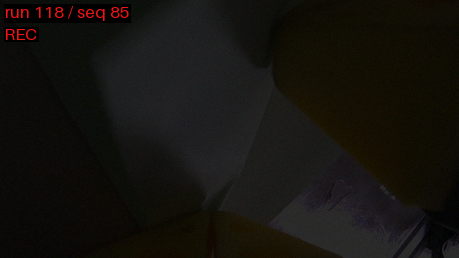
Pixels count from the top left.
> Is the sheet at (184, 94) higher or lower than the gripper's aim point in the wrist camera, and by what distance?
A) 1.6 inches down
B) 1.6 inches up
B
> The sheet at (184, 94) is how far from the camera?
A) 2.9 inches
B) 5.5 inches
A
